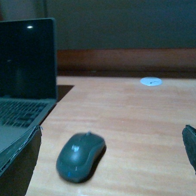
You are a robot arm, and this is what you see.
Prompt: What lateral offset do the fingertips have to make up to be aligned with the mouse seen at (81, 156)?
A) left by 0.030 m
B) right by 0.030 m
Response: A

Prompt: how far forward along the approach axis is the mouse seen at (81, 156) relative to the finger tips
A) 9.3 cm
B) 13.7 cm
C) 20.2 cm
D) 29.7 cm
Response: A

